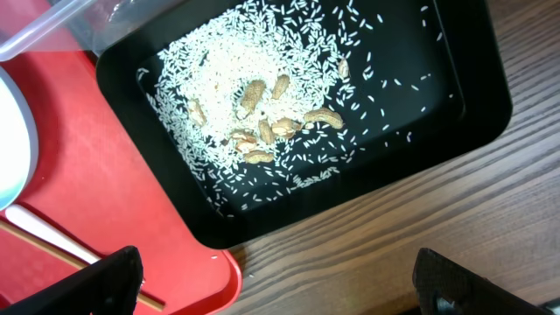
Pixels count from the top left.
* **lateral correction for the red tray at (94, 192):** Left
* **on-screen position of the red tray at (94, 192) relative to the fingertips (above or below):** Above
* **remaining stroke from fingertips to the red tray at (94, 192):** 0.171 meters
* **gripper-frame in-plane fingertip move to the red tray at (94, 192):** Left by 0.186 meters, down by 0.080 meters
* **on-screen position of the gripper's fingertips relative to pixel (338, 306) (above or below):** Above
